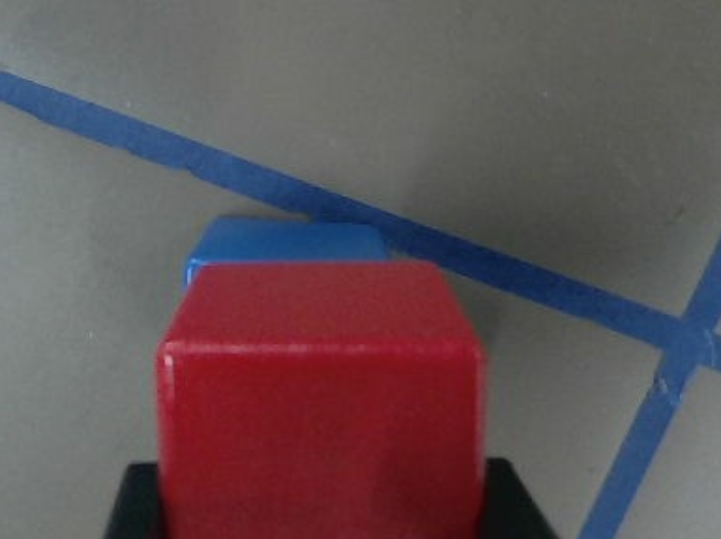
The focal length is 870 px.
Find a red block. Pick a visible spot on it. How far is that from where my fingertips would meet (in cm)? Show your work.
Where the fingertips would meet: at (315, 508), depth ≈ 16.0 cm
Red block: at (319, 382), depth ≈ 13.2 cm
Forward = object depth - fingertip depth = 13.2 - 16.0 = -2.8 cm
Right of the fingertips ≈ -0.1 cm
Down from the fingertips ≈ -2.9 cm
Distance = √(forward² + right² + down²) = √((-2.8)² + (-0.1)² + (-2.9)²) = 4.0 cm
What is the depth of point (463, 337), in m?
0.134
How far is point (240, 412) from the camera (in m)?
0.133
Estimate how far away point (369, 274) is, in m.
0.170
